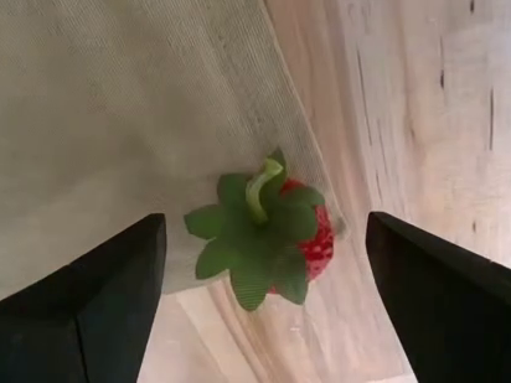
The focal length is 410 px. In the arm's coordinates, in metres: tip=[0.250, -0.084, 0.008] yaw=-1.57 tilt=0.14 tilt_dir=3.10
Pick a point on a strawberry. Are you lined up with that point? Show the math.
Strawberry: at (271, 234)
Where the gripper would land: (268, 209)
Gap right in the image ≈ 0.000 m
Gap up in the image ≈ -0.007 m
Image right, in the arm's axes = (cos(yaw), sin(yaw)) = (cos(-1.57), sin(-1.57)) = (0.001, -1.000)
Image up, in the arm's axes = (-sin(yaw), cos(yaw)) = (1.000, 0.001)
Move = gap right × image right + gap up × image up = 0.000 × (0.001, -1.000) + (-0.007) × (1.000, 0.001) = (-0.007, 0.000) m
New position = tip + move = (0.250, -0.084) + (-0.007, 0.000) = (0.243, -0.084) m
Distance to move = √((-0.007)² + 0.000²) = 0.007 m
Lined up (within 0.02 m)? 0.007 < 0.02, so yes
